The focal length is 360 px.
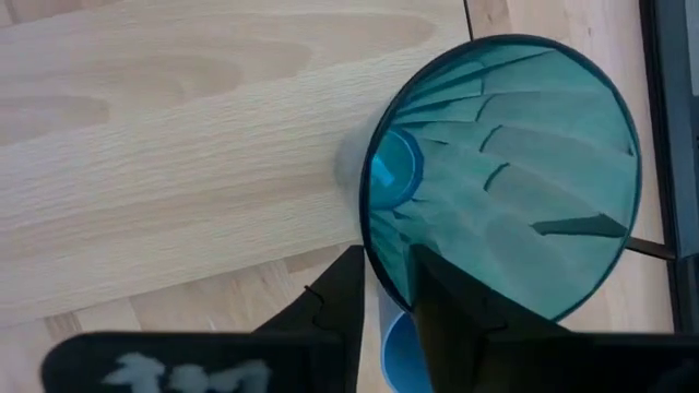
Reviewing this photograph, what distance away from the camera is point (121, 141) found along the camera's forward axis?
0.244 metres

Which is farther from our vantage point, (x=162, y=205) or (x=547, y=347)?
(x=162, y=205)

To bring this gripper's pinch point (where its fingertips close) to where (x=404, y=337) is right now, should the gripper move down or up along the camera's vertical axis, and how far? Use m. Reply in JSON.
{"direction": "down", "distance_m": 0.072}

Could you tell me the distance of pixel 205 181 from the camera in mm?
252

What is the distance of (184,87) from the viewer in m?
0.241

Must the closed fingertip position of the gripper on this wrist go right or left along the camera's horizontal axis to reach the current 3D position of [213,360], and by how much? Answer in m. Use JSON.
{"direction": "left", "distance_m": 0.024}

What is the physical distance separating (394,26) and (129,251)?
250 mm

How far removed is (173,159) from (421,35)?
0.641 feet

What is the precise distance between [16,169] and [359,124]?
240mm

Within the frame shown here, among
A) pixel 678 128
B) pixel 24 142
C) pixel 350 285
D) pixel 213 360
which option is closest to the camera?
pixel 213 360

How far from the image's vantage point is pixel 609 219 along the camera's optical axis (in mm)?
115

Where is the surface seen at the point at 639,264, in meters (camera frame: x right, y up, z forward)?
(0.277, -0.063, 0.334)

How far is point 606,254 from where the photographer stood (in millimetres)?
114

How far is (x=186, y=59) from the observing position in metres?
0.238

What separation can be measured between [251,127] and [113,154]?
9.8cm

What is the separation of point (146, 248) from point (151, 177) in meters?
0.053

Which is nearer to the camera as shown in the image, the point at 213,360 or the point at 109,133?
the point at 213,360

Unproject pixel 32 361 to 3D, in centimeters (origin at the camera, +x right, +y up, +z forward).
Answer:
(-27.9, -14.3, 30.7)

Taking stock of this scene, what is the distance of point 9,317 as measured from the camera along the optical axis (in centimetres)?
25.8

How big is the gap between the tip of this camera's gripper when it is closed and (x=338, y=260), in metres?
0.022

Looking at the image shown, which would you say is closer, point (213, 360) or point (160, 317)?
point (213, 360)

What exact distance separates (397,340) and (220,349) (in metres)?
0.208

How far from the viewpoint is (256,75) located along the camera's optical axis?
0.243 meters

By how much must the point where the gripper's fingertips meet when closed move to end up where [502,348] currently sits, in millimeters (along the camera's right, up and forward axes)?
(12, -4, -57)

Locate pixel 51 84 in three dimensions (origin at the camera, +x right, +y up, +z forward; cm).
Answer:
(-20.1, 7.7, 23.5)

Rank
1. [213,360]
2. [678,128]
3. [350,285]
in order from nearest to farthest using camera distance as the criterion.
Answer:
[213,360] → [350,285] → [678,128]

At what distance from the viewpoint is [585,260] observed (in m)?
0.115
